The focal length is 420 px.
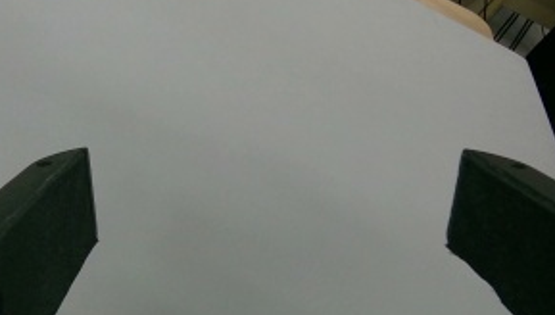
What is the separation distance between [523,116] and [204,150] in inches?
10.12

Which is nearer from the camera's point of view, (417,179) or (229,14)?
(417,179)

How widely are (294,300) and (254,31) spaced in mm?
163

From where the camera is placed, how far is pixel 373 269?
187 mm

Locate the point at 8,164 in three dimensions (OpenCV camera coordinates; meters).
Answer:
(-0.100, 0.003, 0.146)

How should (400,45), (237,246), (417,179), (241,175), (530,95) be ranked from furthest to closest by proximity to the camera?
(530,95) → (400,45) → (417,179) → (241,175) → (237,246)

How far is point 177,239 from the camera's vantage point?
157 millimetres

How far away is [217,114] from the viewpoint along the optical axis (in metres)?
0.204

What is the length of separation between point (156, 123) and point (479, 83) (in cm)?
25.6

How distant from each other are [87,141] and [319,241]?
0.350 ft

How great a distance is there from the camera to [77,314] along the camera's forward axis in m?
0.129

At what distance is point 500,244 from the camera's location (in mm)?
88

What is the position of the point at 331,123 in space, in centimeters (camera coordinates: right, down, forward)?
(2.9, -1.9, 23.3)

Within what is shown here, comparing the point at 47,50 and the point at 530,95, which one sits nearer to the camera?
the point at 47,50

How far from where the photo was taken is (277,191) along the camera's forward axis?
7.50 inches

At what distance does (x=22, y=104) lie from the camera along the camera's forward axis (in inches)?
6.40

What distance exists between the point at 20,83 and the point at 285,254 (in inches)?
5.27

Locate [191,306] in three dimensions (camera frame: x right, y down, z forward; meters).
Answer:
(-0.030, 0.052, 0.145)

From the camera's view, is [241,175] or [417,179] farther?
[417,179]

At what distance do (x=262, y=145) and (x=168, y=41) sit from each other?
0.079 metres

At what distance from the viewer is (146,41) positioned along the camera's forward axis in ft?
0.700

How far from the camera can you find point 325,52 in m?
0.273

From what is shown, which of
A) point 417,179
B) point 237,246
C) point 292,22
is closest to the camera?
point 237,246
